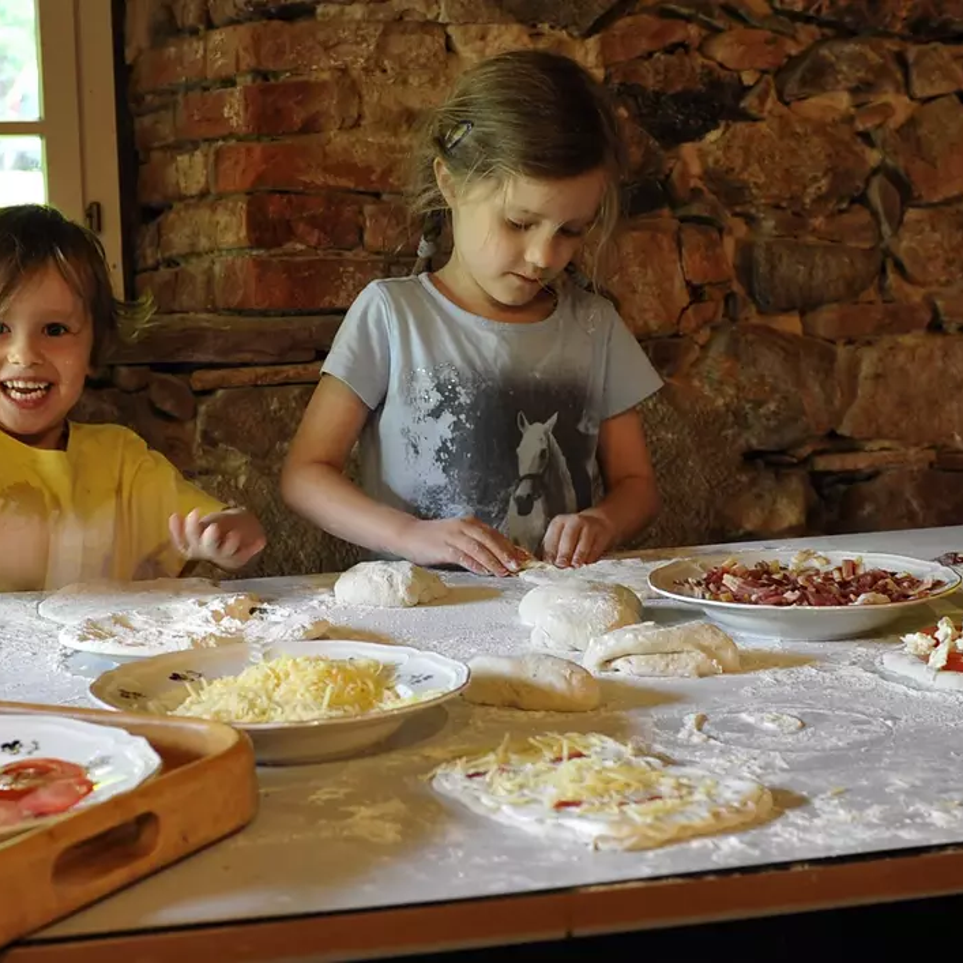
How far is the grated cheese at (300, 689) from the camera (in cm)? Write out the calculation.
Opposite edges: (179, 702), (403, 701)
True span ~ 16.2 cm
Span in the image = sqrt((403 - 179)**2 + (702 - 701)**2) = 224 px
Focal length ~ 1720 px
Distance from the camera = focal length * true span / span in the image = 1720 * 16.2 / 224 = 124.4 cm
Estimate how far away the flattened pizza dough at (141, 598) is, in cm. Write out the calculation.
Opposite edges: (37, 613), (210, 580)
True span ~ 17.8 cm
Span in the image = sqrt((210 - 37)**2 + (613 - 580)**2) = 176 px
Distance from the camera = focal length * true span / span in the image = 1720 * 17.8 / 176 = 174.0 cm
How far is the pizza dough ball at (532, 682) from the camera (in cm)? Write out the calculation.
Opposite edges: (468, 677), (601, 688)
True span ~ 10.3 cm
Span in the image = sqrt((601 - 468)**2 + (688 - 677)**2) = 133 px
Distance from the camera = focal length * true span / span in the image = 1720 * 10.3 / 133 = 133.2 cm
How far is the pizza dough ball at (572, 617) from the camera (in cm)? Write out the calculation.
Opposite edges: (530, 636), (640, 599)
True span ~ 10.4 cm
Span in the image = sqrt((640 - 530)**2 + (636 - 599)**2) = 116 px
Distance from the camera = focal length * true span / span in the image = 1720 * 10.4 / 116 = 154.2 cm
